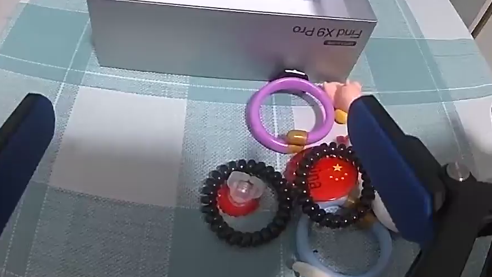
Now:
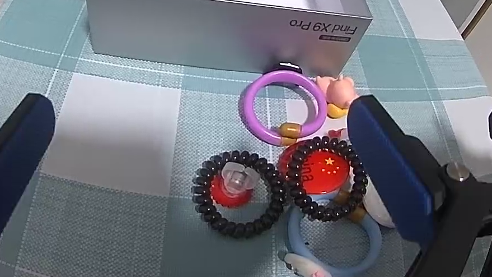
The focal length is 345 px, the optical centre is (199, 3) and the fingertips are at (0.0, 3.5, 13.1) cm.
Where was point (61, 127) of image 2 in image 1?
[68, 138]
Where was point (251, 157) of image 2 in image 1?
[258, 165]
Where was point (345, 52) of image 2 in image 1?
[351, 57]
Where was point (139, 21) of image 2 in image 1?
[142, 32]
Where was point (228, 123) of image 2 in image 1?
[235, 132]
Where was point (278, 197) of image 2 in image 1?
[285, 205]
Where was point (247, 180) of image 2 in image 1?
[253, 189]
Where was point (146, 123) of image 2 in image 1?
[152, 134]
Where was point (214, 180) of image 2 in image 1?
[220, 189]
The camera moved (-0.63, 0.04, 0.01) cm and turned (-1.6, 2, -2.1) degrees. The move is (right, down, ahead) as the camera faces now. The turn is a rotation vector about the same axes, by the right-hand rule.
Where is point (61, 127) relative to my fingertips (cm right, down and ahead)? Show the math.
In image 1: (68, 138)
Lens distortion: too large to triangulate
Estimated depth ≈ 19.0 cm
Right of the camera ≈ -8.5 cm
Down from the camera ≈ 7.6 cm
Offset = (right, down, depth) - fingertips = (-8.5, 7.6, 19.0) - (0.0, 3.5, 13.1) = (-8.5, 4.1, 5.9) cm
If I closed now, would that point be between the fingertips? no
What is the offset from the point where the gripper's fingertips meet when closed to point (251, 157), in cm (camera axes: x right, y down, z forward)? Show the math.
In image 1: (258, 165)
Lens distortion: large, but it has little effect on this depth
With the camera's turn undone = (258, 165) rotated by (1.6, -2, 2.1) degrees = (239, 154)
Disparity in x = 239 - 251 = -12 px
Pixels from centre = 239 - 199 = 40 px
Depth = (focal length * move right - pixels from centre * move ahead) / disparity = (345 * (-0.63) - 40 * 0.01) / (-12) = (-217.35 - 0.4) / (-12) = -217.75 / (-12) = 18.1 cm
Right of the camera ≈ 3.0 cm
Down from the camera ≈ 8.8 cm
Offset = (right, down, depth) - fingertips = (3.0, 8.8, 18.1) - (0.0, 3.5, 13.1) = (3.0, 5.3, 5.0) cm
If I closed now, would that point be between the fingertips? no
